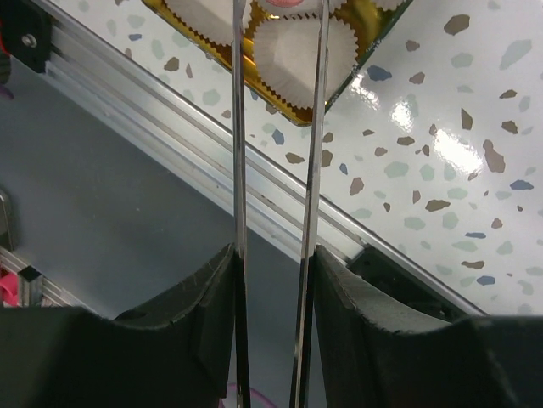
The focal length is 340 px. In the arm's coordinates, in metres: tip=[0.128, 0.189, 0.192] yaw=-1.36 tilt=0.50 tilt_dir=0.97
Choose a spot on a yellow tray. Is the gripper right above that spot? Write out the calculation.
Yellow tray: pixel (368, 20)
Spot straight below the gripper: (349, 132)
Offset right in the image ≈ 0.010 m
Offset up in the image ≈ 0.089 m
Image right, in the arm's axes = (cos(yaw), sin(yaw)) = (cos(-1.36), sin(-1.36)) = (0.209, -0.978)
Image up, in the arm's axes = (-sin(yaw), cos(yaw)) = (0.978, 0.209)
Move = offset right × image right + offset up × image up = 0.010 × (0.209, -0.978) + 0.089 × (0.978, 0.209) = (0.089, 0.009) m
Goal = tip + move = (0.128, 0.189) + (0.089, 0.009) = (0.217, 0.198) m
Distance to move = √(0.089² + 0.009²) = 0.089 m
Lined up (within 0.02 m)? 0.089 ≥ 0.02, so no
